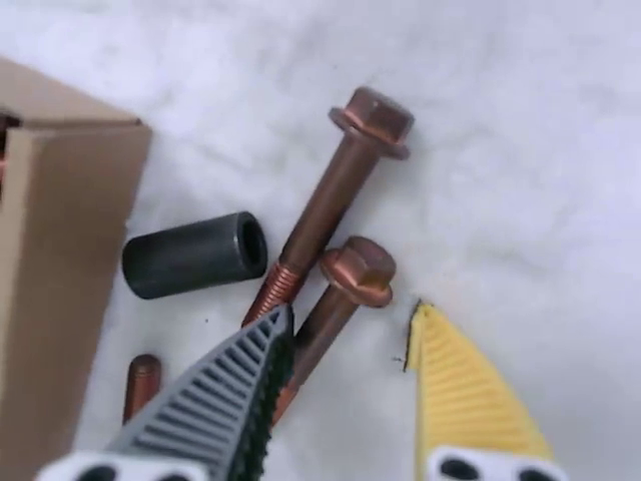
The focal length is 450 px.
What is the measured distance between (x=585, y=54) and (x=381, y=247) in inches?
2.65

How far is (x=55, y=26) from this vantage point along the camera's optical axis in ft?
0.41

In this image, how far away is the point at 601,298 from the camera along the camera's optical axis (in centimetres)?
12.1

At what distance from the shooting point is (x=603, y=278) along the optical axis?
120 millimetres

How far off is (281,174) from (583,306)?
0.09 m

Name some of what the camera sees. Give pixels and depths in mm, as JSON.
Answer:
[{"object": "dark sleeve", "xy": [191, 256], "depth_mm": 121}, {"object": "cardboard box", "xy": [50, 252], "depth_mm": 107}]

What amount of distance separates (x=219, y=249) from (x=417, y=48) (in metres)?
0.07

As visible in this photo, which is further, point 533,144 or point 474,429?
point 533,144

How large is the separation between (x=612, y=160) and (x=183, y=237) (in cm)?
11.1

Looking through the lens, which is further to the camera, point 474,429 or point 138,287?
point 138,287

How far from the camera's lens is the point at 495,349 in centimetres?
12.9

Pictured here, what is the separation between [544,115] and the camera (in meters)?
0.11

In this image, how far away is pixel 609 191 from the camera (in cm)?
11.4

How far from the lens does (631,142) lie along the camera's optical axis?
11.1 cm

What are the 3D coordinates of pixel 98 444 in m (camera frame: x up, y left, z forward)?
(-0.072, 0.079, 0.162)

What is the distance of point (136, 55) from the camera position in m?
0.12

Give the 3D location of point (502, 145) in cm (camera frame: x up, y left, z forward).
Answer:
(2.4, -4.6, 11.5)

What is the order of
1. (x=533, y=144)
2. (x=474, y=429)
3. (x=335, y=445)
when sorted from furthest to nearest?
(x=335, y=445), (x=533, y=144), (x=474, y=429)
